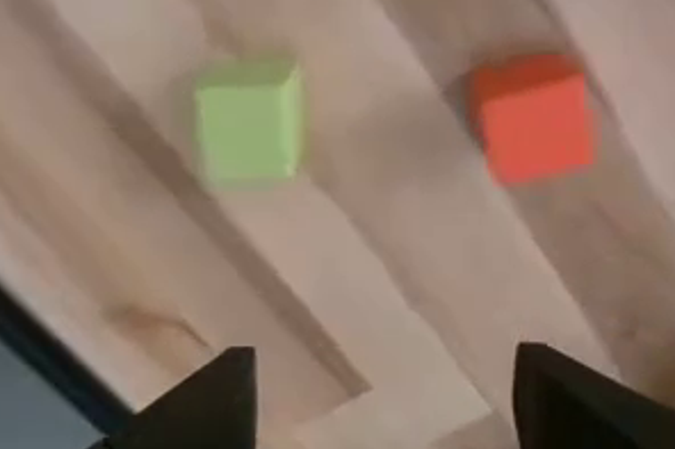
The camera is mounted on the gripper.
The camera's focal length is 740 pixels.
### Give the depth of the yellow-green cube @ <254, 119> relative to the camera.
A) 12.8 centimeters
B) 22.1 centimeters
B

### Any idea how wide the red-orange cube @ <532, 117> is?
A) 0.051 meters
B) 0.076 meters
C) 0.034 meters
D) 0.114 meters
C

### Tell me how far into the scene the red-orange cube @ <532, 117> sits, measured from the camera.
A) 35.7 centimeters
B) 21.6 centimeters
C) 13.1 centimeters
B

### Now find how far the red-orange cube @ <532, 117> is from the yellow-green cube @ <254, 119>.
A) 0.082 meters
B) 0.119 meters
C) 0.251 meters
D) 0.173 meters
A

